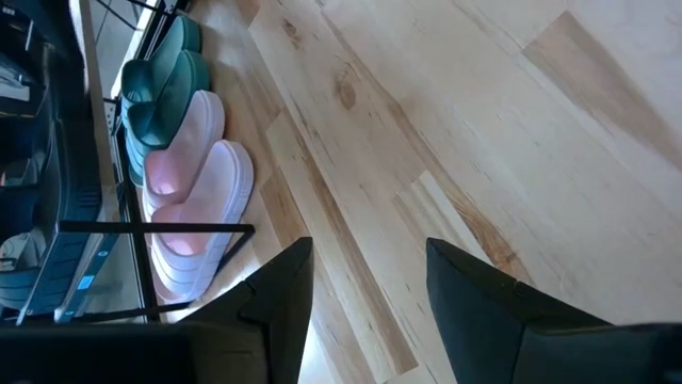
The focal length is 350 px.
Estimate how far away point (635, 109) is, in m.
0.178
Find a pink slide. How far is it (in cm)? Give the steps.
Position in the image: (174, 164)
Endpoints: (145, 215), (213, 94)
Size in pixels = √((213 − 145)² + (215 − 94)²) = 139 px
Physical size ≈ 18.7 cm
Depth = focal length × physical size / size in pixels = 350 × 18.7 / 139 = 47.1 cm
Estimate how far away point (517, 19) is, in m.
0.222
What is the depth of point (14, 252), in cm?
35.0
